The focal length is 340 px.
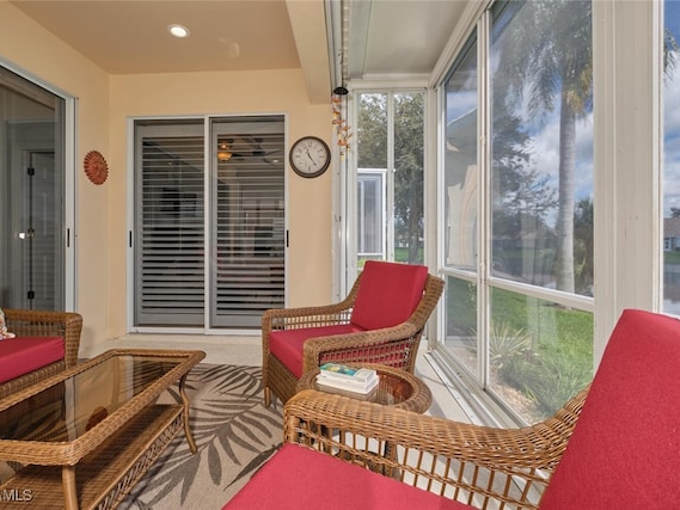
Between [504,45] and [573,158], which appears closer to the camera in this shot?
[573,158]

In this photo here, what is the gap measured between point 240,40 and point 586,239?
10.00 ft

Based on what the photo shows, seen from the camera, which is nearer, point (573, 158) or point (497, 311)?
point (573, 158)

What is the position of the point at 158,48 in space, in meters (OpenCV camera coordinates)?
(-1.67, -1.90, 3.05)

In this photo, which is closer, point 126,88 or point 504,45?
point 504,45

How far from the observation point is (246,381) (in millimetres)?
2422

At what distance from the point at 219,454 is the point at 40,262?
8.28 ft

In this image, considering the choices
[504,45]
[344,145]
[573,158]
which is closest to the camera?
[573,158]

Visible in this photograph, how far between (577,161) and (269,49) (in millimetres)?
2807

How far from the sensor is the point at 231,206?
3.64m

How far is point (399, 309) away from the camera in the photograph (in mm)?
1857

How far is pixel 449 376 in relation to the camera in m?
2.54

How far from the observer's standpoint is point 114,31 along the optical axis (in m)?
2.82

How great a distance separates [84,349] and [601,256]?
3942 millimetres

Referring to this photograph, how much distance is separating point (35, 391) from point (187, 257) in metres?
2.52

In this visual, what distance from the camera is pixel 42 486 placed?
1.06 metres

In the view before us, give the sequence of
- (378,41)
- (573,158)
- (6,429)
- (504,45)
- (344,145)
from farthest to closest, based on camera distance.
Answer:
(344,145) → (378,41) → (504,45) → (573,158) → (6,429)

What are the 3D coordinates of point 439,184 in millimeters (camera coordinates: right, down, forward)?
(909, -648, 3118)

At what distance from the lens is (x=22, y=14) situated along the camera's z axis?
2.57m

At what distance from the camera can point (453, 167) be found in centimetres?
282

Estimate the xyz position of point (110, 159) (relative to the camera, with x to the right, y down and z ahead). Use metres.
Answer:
(-2.43, -1.01, 3.51)

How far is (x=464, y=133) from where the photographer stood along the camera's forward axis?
2576 millimetres

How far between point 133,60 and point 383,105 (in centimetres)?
249
